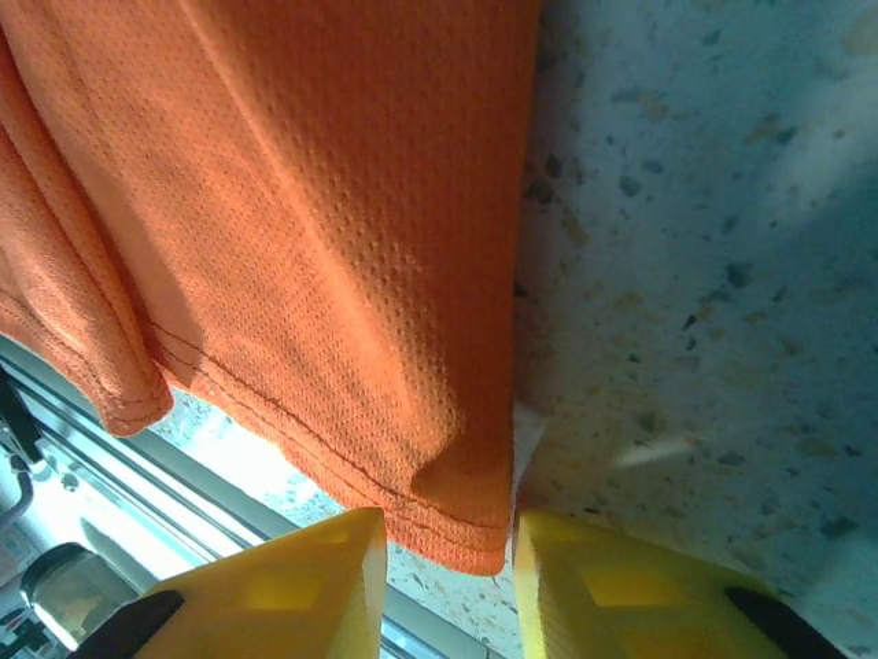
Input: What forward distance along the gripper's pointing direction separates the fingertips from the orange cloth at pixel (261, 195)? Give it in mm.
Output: 14 millimeters
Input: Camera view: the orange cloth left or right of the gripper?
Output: left
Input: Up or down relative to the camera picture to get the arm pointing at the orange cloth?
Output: up
